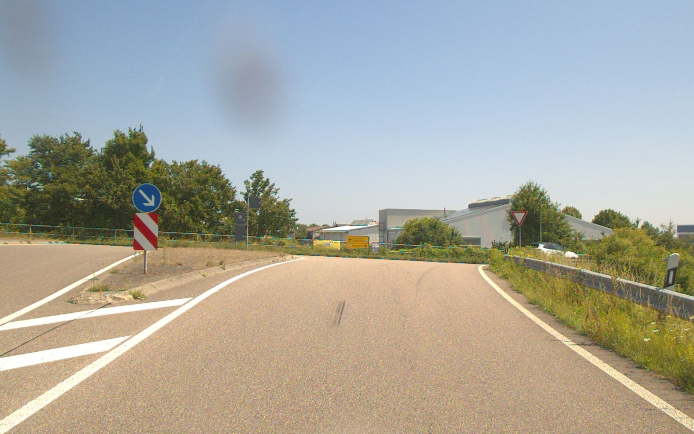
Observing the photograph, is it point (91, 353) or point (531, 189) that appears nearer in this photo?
point (91, 353)

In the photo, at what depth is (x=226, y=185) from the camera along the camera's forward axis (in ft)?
184

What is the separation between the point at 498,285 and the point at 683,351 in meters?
10.1

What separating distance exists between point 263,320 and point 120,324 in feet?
6.37

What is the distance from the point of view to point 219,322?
935 centimetres

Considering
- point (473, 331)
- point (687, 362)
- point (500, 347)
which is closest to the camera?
point (687, 362)

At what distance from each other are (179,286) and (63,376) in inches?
276

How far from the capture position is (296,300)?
1188 centimetres

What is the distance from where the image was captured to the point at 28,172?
53.4 m

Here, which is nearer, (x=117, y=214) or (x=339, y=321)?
(x=339, y=321)

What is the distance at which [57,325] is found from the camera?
28.8 ft

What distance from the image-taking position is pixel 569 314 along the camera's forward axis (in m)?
10.7

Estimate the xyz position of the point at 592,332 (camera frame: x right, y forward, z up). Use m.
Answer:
(3.52, 9.34, -1.57)

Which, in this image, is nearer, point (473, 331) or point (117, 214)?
point (473, 331)

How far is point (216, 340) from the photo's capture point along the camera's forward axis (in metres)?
8.09

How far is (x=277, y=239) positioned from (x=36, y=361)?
47.5m

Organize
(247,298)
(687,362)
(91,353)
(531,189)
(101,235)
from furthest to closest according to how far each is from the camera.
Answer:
1. (531,189)
2. (101,235)
3. (247,298)
4. (91,353)
5. (687,362)

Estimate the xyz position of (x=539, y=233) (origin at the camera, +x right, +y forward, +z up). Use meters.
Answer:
(16.80, 56.95, -1.41)

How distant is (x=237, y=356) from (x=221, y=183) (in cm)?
4952

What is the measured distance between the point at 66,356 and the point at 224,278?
330 inches

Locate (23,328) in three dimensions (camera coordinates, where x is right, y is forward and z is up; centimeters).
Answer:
(-413, 860, -136)

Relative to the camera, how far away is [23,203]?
5486cm

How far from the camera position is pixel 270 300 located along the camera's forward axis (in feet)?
38.2
